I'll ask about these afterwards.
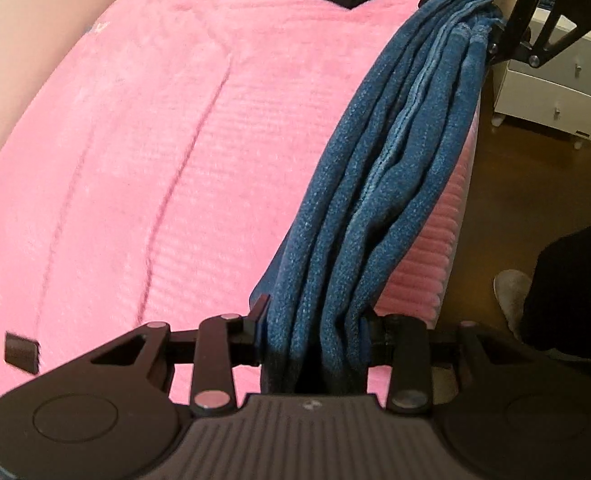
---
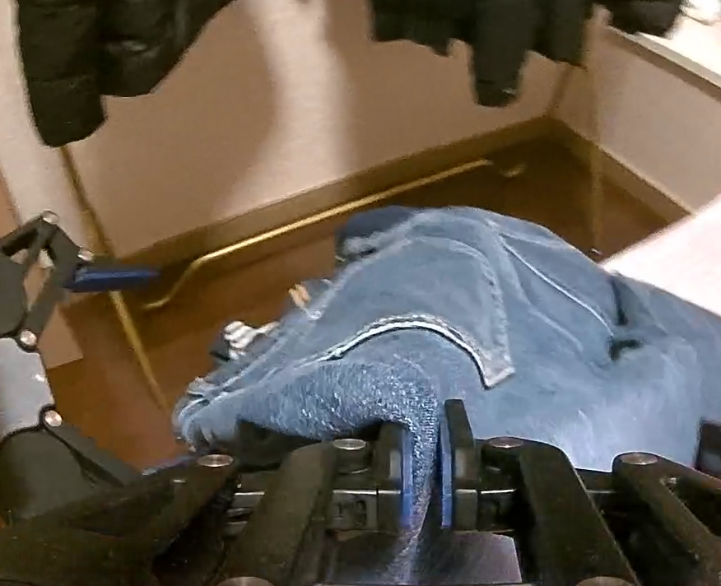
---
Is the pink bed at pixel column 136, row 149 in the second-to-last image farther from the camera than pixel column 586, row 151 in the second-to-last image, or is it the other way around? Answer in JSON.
{"value": "pixel column 586, row 151 in the second-to-last image"}
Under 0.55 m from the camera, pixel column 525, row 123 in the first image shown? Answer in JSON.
{"value": false}
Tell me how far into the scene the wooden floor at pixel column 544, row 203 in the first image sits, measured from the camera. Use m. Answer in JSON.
{"value_m": 0.849}
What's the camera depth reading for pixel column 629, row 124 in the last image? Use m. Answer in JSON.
{"value_m": 1.579}
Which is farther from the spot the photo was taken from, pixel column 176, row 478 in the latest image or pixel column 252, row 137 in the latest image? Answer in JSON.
{"value": "pixel column 252, row 137 in the latest image"}
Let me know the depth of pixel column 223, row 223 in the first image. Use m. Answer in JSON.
{"value_m": 0.483}
